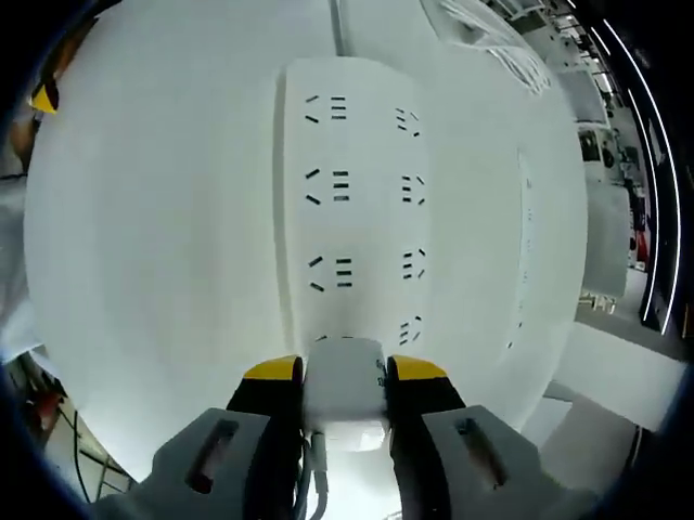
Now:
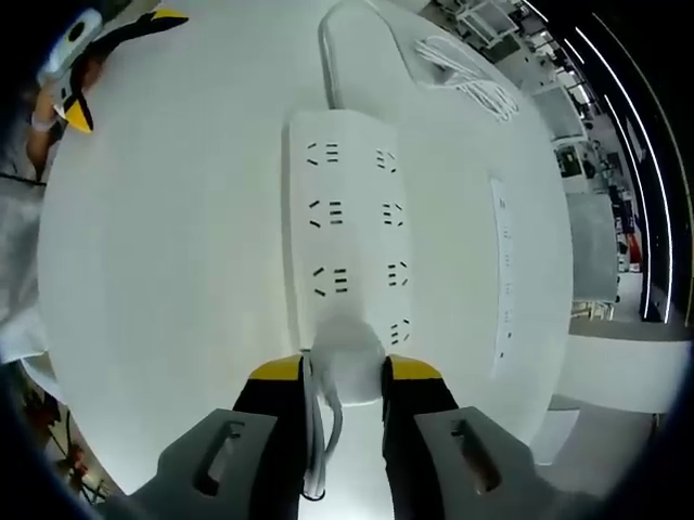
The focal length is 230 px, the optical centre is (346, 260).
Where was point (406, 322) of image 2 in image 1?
[418, 319]
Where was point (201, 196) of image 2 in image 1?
[176, 168]
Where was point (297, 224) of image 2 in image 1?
[291, 199]
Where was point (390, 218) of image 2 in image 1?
[410, 194]
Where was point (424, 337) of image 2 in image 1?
[435, 328]
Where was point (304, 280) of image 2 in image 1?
[298, 270]
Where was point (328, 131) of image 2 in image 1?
[333, 81]
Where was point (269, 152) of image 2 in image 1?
[259, 108]
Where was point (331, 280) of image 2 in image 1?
[331, 271]
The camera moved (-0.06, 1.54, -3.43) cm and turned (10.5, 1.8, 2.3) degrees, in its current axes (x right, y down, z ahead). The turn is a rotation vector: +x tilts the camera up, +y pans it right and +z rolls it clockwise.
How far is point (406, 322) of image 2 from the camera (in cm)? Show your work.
Same point in image 1: (418, 319)
Lens distortion: small
Corrected for the turn = (418, 319) rotated by (-10.5, -1.8, -2.3) degrees = (418, 363)
Parallax in y = 363 - 322 = 41 px
Pixels from centre = 363 - 260 = 103 px
Depth = (focal length * move down - pixels from centre * move ahead) / parallax = (230 * 1.54 - 103 * (-3.43)) / 41 = (354.2 - (-353.29)) / 41 = 707.49 / 41 = 17.3 cm
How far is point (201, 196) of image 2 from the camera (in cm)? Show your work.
Same point in image 1: (176, 168)
Lens distortion: too large to triangulate
Depth by eye ~ 14.4 cm
